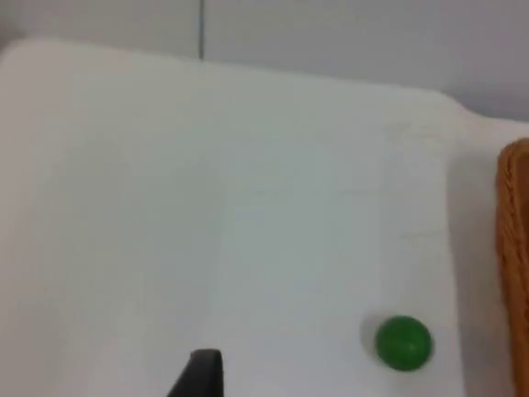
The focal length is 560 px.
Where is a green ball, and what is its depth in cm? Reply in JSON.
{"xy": [403, 339], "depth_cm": 42.9}
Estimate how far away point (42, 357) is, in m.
0.44
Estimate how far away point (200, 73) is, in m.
0.61
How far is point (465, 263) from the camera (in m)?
0.51
